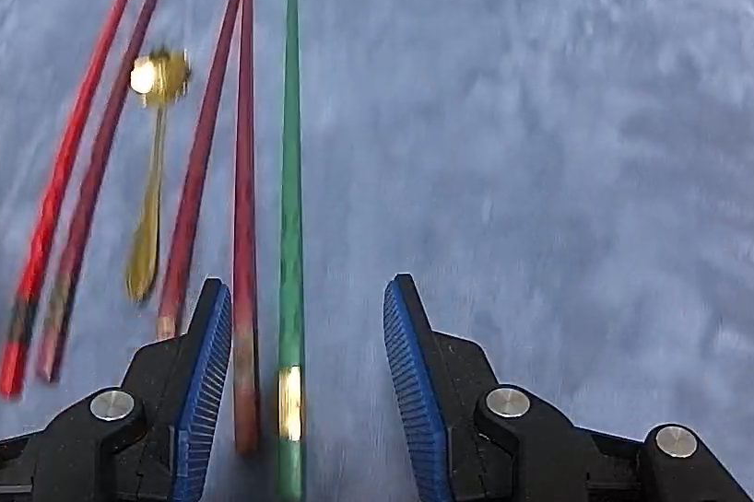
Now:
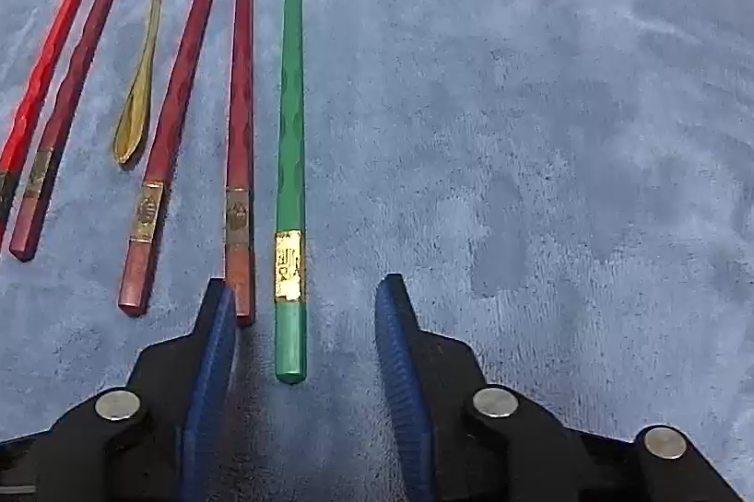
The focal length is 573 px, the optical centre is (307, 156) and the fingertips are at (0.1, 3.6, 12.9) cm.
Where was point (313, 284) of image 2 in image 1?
[312, 421]
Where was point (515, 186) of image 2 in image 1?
[496, 325]
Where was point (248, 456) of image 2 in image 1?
out of view
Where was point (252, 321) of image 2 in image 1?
[258, 451]
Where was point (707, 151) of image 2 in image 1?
[680, 278]
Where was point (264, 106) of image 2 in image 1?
[265, 243]
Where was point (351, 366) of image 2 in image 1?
[345, 491]
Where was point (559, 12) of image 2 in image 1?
[546, 140]
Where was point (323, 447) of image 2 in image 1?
out of view
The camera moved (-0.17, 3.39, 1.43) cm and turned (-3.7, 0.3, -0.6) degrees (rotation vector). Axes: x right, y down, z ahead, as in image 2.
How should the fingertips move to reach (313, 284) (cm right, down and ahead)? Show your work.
Match in image 1: (312, 421)
Lens distortion: too large to triangulate
Estimated depth: about 14.8 cm
Right of the camera = (x - centre x) * depth / focal length = (313 - 307) * 14.8 / 573 = 0.2 cm
Down from the camera = (y - centre y) * depth / focal length = (284 - 156) * 14.8 / 573 = 3.3 cm
Offset = (right, down, depth) - fingertips = (0.2, 3.3, 14.8) - (0.1, 3.6, 12.9) = (0.1, -0.3, 1.9) cm
Between the fingers? no
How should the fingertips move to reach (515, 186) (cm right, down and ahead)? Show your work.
Match in image 1: (496, 325)
Lens distortion: too large to triangulate
Estimated depth: about 15.4 cm
Right of the camera: about 5.9 cm
Down from the camera: about 0.9 cm
Offset = (right, down, depth) - fingertips = (5.9, 0.9, 15.4) - (0.1, 3.6, 12.9) = (5.8, -2.7, 2.5) cm
Between the fingers? no
